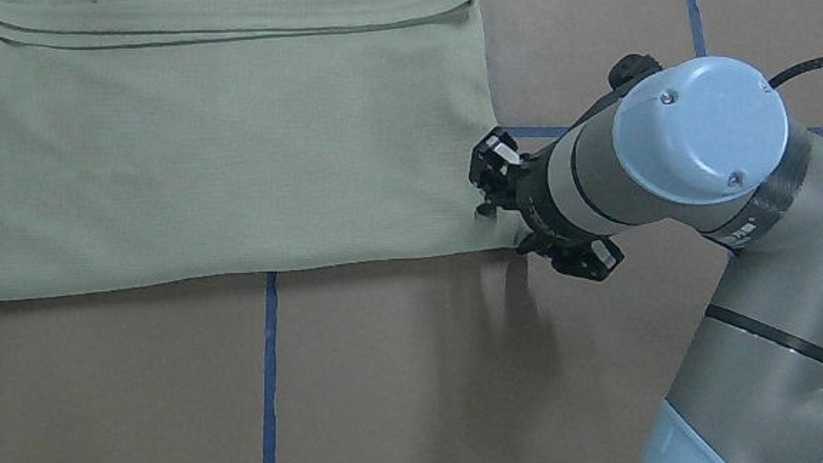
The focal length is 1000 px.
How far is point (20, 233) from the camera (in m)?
0.835
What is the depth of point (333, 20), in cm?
93.1
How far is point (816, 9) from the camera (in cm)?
94.5
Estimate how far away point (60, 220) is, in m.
0.842
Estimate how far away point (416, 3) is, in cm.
93.0
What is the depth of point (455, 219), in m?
0.840
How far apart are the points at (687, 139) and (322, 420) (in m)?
0.396
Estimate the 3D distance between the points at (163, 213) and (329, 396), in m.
0.210
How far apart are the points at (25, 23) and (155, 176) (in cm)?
20.1
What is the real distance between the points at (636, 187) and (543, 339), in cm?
29.5
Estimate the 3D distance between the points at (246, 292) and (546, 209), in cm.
28.2
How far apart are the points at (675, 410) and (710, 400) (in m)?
0.022
